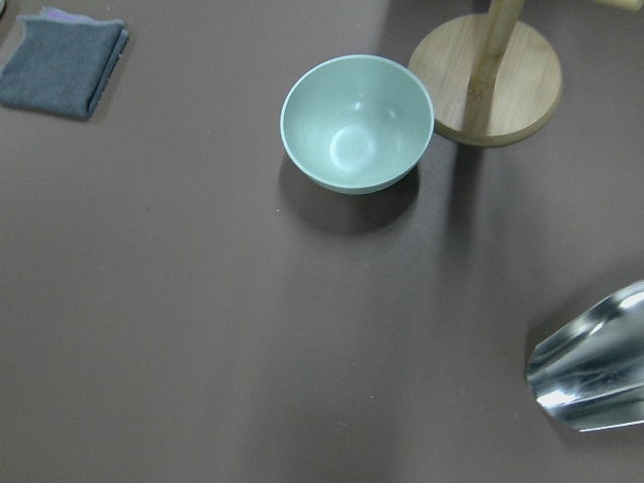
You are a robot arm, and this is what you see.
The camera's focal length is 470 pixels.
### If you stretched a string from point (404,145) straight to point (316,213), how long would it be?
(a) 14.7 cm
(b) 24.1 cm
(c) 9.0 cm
(c)

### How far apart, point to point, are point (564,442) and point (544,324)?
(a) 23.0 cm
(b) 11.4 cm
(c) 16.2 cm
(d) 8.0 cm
(d)

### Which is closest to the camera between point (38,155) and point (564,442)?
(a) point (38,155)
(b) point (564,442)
(b)

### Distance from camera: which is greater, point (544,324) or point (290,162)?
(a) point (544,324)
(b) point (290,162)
(b)

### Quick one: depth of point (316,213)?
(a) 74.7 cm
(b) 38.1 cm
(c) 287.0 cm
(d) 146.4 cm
(b)

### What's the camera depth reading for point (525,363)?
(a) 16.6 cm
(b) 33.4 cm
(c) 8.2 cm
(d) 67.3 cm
(b)

